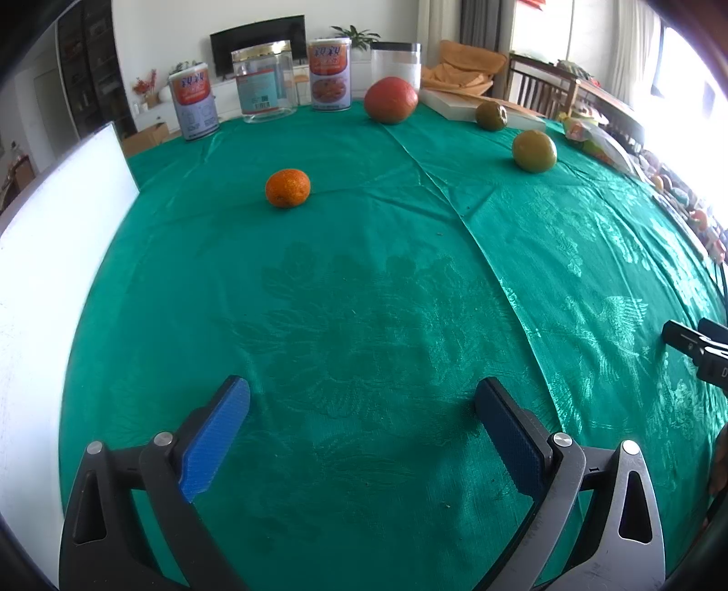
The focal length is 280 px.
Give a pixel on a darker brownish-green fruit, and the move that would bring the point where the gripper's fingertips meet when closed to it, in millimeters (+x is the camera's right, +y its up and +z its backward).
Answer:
(490, 116), offset (184, 295, -171)

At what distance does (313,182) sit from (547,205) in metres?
0.211

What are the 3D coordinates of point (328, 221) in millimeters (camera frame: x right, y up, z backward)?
(-21, 53, -182)

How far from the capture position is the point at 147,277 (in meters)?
0.156

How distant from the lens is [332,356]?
0.409 feet

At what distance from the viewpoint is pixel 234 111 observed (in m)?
1.963

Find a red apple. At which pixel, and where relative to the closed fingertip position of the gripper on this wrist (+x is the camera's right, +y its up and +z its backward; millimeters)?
[390,100], offset (36, 272, -139)

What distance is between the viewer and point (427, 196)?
0.661 ft

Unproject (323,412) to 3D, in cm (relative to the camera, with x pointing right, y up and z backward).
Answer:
(-1.5, -4.6, -10.9)

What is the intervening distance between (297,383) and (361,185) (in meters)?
0.161

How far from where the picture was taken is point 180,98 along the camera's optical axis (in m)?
0.263

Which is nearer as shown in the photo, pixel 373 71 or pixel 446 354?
pixel 446 354

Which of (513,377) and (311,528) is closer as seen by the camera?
(311,528)

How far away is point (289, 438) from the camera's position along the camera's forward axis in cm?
10.2

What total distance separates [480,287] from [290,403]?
11.6 centimetres

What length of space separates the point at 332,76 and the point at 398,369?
403 millimetres

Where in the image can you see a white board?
(50, 272)

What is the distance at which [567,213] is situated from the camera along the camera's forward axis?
0.201 m

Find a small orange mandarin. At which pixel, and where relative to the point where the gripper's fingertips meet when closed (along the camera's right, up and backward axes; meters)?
(288,187), offset (-0.050, 0.113, -0.049)

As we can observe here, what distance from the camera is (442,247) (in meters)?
0.166

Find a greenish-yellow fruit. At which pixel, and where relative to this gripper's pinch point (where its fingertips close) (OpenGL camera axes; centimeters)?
(533, 150), offset (18.0, 19.1, -8.8)

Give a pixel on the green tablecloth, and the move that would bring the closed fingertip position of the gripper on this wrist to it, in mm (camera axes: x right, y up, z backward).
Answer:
(364, 295), offset (3, 37, -15)

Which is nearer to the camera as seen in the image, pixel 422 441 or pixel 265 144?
pixel 422 441
